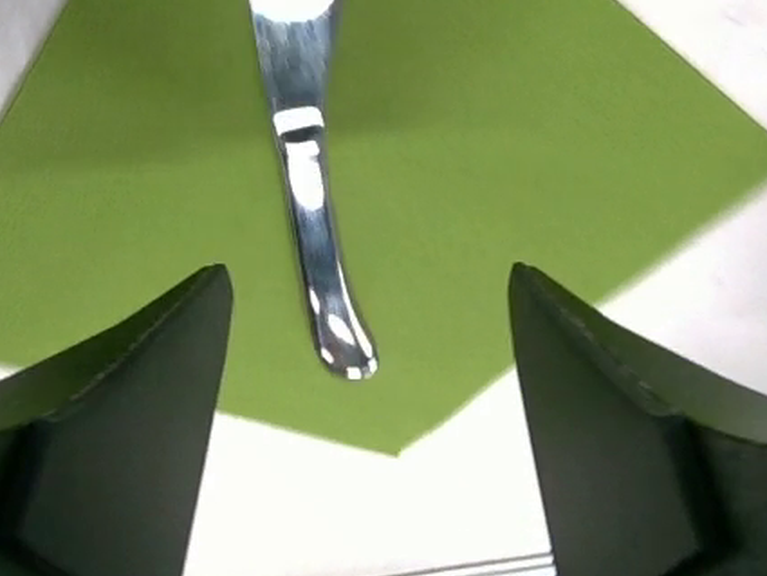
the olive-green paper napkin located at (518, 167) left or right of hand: Right.
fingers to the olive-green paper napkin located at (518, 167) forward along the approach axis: 56 millimeters.
